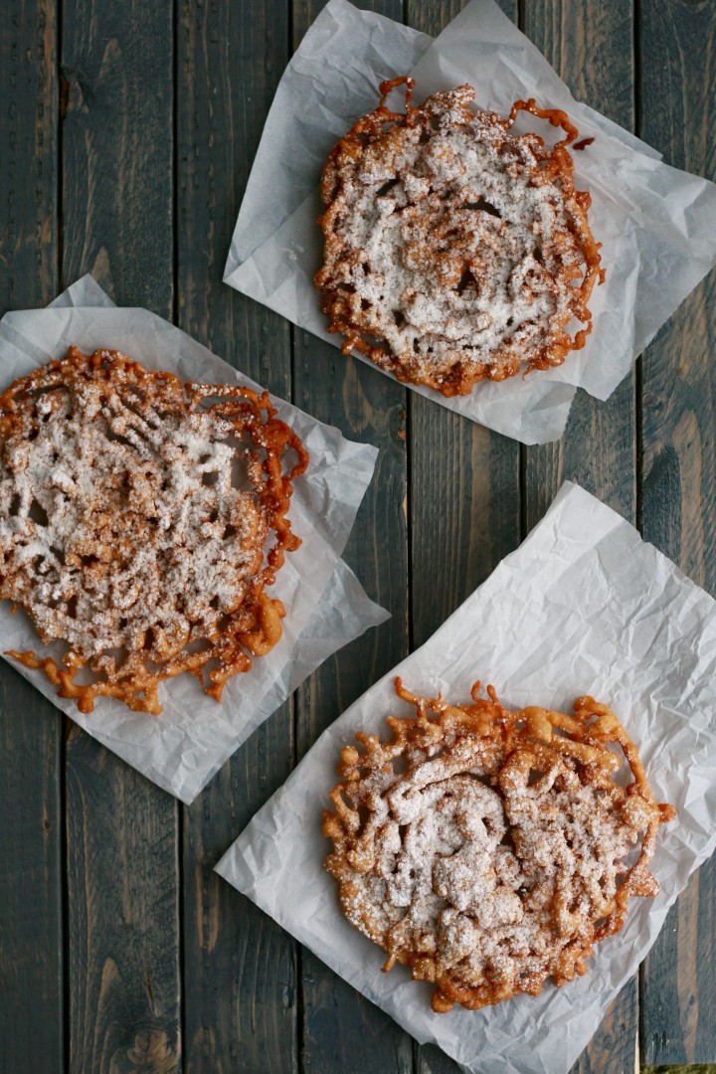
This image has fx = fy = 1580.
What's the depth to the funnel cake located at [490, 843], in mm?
796mm

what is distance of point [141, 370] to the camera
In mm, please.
810mm

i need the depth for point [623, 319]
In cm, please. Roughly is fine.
82cm

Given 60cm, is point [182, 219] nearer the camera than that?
no

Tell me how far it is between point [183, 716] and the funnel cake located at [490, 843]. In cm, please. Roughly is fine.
17cm

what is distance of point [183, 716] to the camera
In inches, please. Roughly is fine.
32in

